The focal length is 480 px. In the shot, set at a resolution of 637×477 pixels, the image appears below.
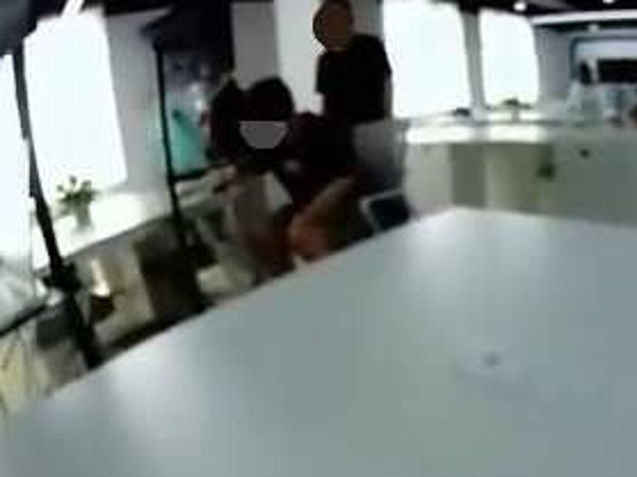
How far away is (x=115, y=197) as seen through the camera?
3.345 meters

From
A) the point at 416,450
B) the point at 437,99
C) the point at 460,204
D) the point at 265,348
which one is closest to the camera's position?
the point at 416,450

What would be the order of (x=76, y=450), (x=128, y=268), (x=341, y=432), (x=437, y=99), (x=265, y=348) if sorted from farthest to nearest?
1. (x=437, y=99)
2. (x=128, y=268)
3. (x=265, y=348)
4. (x=76, y=450)
5. (x=341, y=432)

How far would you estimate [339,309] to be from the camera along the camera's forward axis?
700 millimetres

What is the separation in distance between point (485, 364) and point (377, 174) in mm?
1727

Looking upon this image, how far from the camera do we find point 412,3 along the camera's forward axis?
452.4 centimetres

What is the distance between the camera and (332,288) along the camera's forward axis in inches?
31.10

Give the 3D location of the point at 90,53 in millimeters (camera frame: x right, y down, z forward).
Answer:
(-1832, -1426, 3246)

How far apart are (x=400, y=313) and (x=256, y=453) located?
29.8 centimetres

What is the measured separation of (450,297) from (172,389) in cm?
40.1

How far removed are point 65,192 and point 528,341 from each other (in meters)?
2.757

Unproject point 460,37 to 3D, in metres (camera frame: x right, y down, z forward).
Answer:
(1.407, -2.264, 4.880)

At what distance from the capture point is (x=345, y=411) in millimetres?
458

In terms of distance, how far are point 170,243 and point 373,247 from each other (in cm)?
175.1

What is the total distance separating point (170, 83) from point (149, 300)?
1.198 m

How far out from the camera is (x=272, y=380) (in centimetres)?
54.8

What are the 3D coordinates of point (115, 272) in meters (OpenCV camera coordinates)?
(-1.190, 0.152, 2.633)

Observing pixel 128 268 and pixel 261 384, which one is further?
pixel 128 268

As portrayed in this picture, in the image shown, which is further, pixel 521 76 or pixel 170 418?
pixel 521 76

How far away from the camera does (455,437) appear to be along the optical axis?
1.257 ft

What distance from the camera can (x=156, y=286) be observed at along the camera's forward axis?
2476 millimetres

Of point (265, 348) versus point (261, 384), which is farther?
point (265, 348)

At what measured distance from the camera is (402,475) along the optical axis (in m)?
0.354
